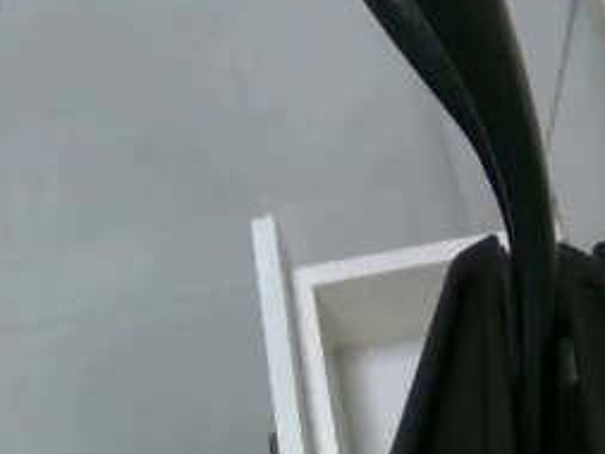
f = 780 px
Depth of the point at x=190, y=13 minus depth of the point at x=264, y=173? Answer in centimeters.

19 cm farther.

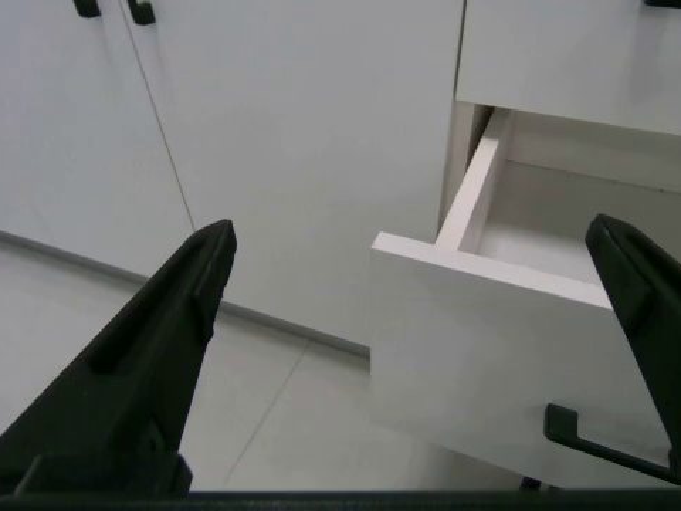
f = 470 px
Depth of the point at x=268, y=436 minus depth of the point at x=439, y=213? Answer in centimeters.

19 cm farther.

